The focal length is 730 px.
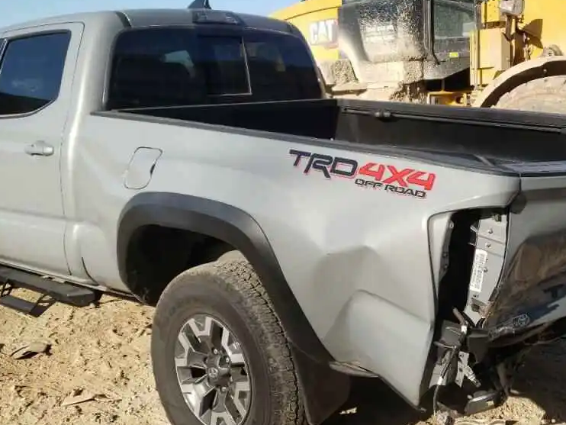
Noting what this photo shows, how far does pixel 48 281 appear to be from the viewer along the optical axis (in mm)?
4253

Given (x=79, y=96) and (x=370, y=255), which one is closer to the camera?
(x=370, y=255)

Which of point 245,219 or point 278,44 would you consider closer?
point 245,219

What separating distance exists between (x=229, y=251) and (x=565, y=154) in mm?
1994

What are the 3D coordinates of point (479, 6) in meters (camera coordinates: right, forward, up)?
(2.05, 7.52, 2.15)

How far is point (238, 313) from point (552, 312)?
1212mm

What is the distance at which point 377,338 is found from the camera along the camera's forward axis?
258 centimetres

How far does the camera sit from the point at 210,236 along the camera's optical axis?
134 inches

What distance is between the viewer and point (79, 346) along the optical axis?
4.83 meters

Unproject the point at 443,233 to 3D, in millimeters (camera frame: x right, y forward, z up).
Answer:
(511, 2327, -65)

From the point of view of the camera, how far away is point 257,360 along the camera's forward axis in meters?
2.96

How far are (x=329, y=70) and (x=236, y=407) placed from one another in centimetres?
611

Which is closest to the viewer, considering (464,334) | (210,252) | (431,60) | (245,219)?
(464,334)

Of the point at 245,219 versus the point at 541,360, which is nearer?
the point at 245,219

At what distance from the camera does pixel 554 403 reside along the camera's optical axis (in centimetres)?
373

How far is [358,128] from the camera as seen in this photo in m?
5.10

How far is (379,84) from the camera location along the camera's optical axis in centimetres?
821

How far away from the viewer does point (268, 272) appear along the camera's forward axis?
2.86 meters

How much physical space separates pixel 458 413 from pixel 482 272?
2.14 ft

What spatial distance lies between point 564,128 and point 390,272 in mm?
2066

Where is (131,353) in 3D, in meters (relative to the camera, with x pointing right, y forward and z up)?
(-0.94, 4.63, -0.87)

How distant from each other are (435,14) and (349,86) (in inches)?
50.6

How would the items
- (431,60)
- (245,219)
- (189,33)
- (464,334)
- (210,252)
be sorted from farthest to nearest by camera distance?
(431,60) > (189,33) > (210,252) > (245,219) > (464,334)
